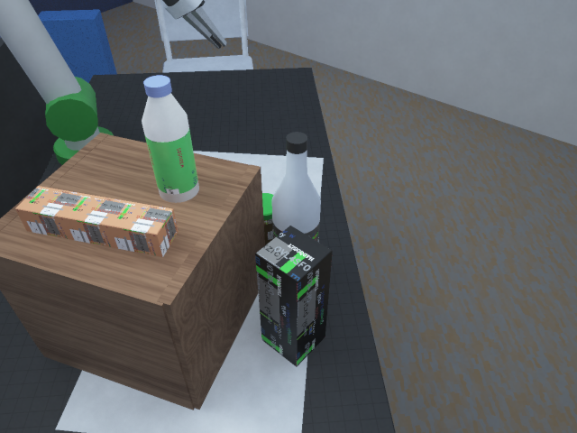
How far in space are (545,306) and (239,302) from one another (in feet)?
5.082

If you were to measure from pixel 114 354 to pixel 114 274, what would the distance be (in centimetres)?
16.1

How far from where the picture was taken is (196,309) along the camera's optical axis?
0.597 m

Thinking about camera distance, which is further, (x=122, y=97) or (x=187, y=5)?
(x=122, y=97)

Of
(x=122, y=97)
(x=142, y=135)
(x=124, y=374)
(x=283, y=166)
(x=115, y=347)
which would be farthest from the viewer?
(x=122, y=97)

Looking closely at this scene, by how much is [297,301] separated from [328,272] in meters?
0.066

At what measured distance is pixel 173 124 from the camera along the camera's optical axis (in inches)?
22.53

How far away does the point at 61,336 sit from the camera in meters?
0.677

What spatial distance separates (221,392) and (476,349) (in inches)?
50.62

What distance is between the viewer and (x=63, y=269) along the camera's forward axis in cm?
56.1

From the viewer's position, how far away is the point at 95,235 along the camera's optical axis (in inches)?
22.76

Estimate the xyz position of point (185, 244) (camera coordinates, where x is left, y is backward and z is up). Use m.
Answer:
(0.127, -0.589, -0.035)

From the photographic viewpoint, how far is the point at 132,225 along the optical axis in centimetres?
55.7

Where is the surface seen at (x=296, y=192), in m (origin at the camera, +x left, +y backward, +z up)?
(-0.011, -0.701, 0.035)

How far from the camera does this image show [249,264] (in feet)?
2.487

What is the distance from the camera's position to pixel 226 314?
2.323 feet

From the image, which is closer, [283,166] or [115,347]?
[115,347]
